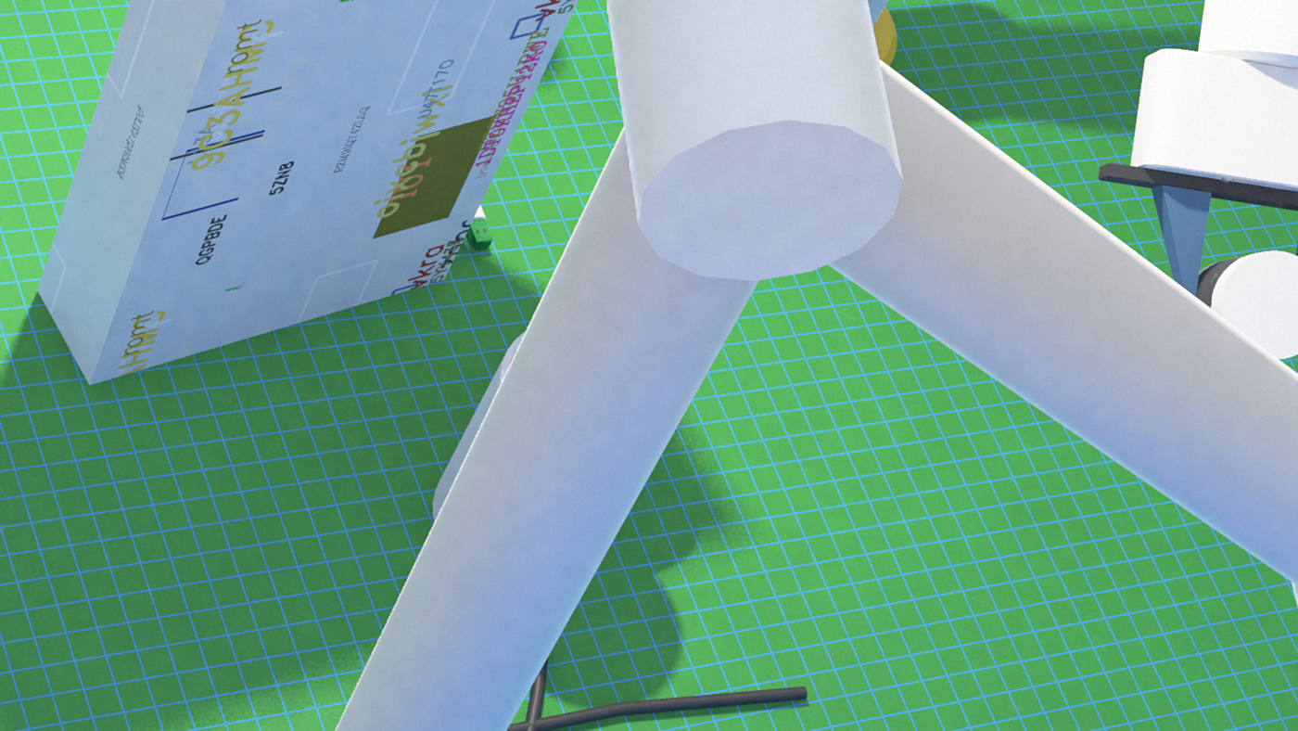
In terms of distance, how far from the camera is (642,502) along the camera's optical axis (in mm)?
1475

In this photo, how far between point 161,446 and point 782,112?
68.0 centimetres

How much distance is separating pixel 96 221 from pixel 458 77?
15.7 centimetres

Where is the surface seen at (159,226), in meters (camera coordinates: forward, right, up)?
(1.333, -0.193, 0.055)

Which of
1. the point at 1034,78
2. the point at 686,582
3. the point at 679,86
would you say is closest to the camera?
the point at 679,86

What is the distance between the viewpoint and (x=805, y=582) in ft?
4.855

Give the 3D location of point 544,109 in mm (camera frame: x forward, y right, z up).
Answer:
(1585, -49, 120)

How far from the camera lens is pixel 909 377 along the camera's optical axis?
1.566 meters

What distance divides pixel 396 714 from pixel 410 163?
0.414 meters

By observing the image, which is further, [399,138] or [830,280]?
[830,280]

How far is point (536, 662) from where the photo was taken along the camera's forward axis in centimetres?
100.9

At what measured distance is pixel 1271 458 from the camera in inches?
36.32

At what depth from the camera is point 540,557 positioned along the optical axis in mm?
949

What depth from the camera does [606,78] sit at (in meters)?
1.610

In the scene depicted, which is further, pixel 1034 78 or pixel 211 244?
pixel 1034 78

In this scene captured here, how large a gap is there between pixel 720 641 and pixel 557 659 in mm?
76

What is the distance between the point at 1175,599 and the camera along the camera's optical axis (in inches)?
60.75
